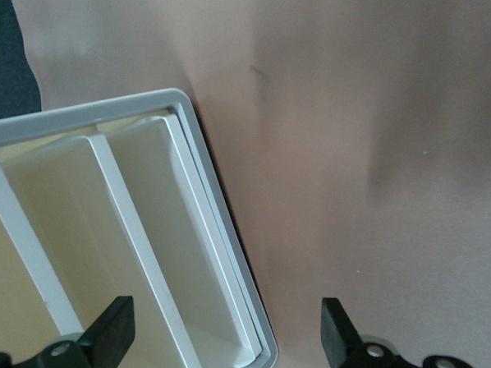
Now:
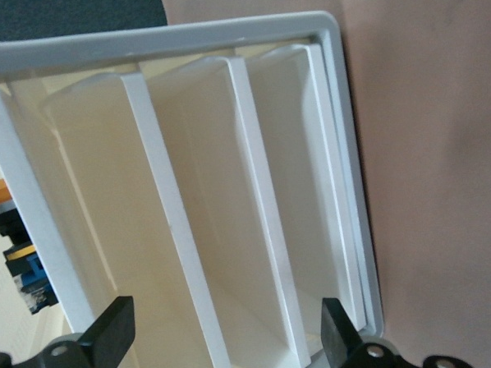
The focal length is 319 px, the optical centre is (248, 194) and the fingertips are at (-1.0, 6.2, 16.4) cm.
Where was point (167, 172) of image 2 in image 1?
[35, 251]
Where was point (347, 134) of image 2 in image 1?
[214, 190]
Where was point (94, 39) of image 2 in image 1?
out of view
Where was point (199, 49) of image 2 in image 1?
[56, 131]
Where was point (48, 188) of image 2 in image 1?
out of view
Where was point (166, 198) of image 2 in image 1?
[38, 276]
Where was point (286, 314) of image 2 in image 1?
[182, 359]
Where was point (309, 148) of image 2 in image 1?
[184, 203]
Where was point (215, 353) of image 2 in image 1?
out of view
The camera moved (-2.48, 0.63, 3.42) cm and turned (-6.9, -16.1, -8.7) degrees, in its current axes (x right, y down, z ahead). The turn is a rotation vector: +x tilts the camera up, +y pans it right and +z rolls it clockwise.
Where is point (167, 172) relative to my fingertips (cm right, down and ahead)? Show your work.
Same point in image 1: (35, 251)
Lens distortion: small, but there's too little parallax to triangulate reliably
Depth by eye: about 18.5 cm
Right of the camera = (x - centre x) * depth / focal length = (167 - 248) * 18.5 / 319 = -4.7 cm
Down from the camera = (y - centre y) * depth / focal length = (172 - 194) * 18.5 / 319 = -1.3 cm
Offset = (right, down, depth) - fingertips = (-4.7, -1.3, 18.5) - (-1.0, 6.2, 16.4) = (-3.7, -7.5, 2.1) cm
Would the fingertips close on that exact spot? no
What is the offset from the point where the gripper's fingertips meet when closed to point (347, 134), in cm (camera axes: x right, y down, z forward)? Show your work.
Same point in image 1: (214, 190)
Lens distortion: small
Without the rotation = (214, 190) rotated by (6.9, 16.1, 8.7) degrees = (308, 153)
Disparity in x = 308 - 347 = -39 px
Pixels from centre = 308 - 248 = 60 px
Depth = (focal length * move right - pixels from centre * move ahead) / disparity = (319 * (-2.48) - 60 * 3.42) / (-39) = (-791.12 - 205.2) / (-39) = -996.32 / (-39) = 25.5 cm
Right of the camera = (x - centre x) * depth / focal length = (347 - 248) * 25.5 / 319 = 7.9 cm
Down from the camera = (y - centre y) * depth / focal length = (134 - 194) * 25.5 / 319 = -4.8 cm
Offset = (right, down, depth) - fingertips = (7.9, -4.8, 25.5) - (-1.0, 6.2, 16.4) = (8.9, -11.0, 9.1) cm
Would the fingertips close on that exact spot? no
